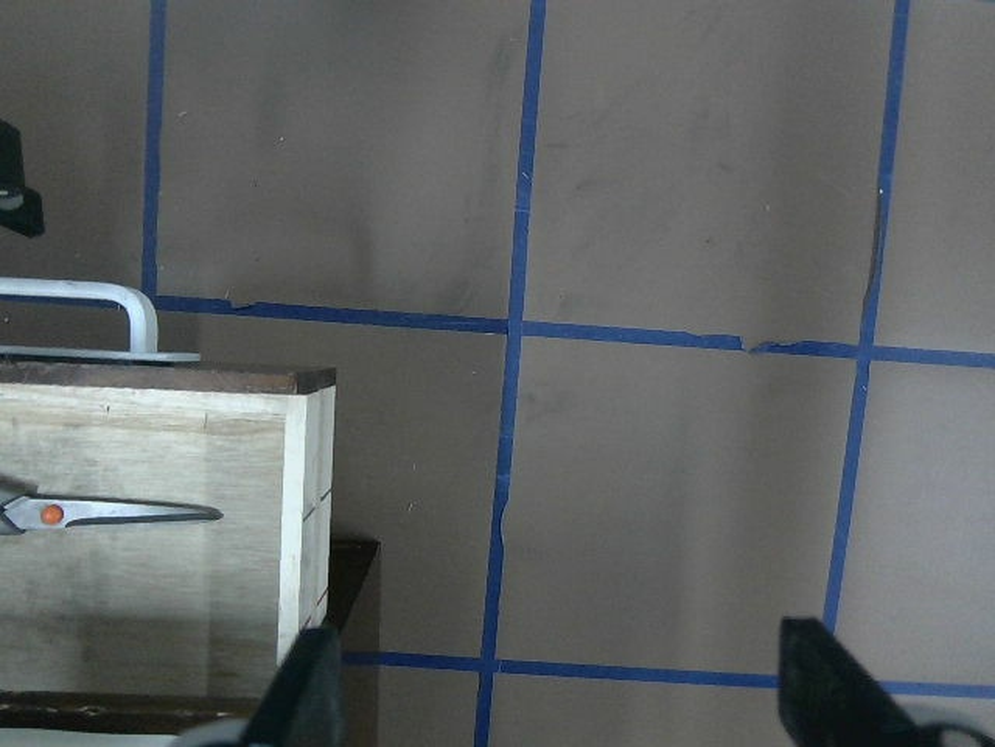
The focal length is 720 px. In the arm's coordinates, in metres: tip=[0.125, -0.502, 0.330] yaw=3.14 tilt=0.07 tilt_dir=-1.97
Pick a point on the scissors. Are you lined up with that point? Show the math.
Scissors: at (25, 512)
Where the gripper would land: (511, 439)
Gap right in the image ≈ -0.247 m
Gap up in the image ≈ -0.012 m
Image right, in the arm's axes = (cos(yaw), sin(yaw)) = (cos(3.14), sin(3.14)) = (-1.000, 0.002)
Image up, in the arm's axes = (-sin(yaw), cos(yaw)) = (-0.002, -1.000)
Move = gap right × image right + gap up × image up = -0.247 × (-1.000, 0.002) + (-0.012) × (-0.002, -1.000) = (0.247, 0.012) m
Target = tip + move = (0.125, -0.502) + (0.247, 0.012) = (0.372, -0.490) m
Length of the move = √(0.247² + 0.012²) = 0.247 m
Lined up (within 0.02 m)? 0.247 ≥ 0.02, so no
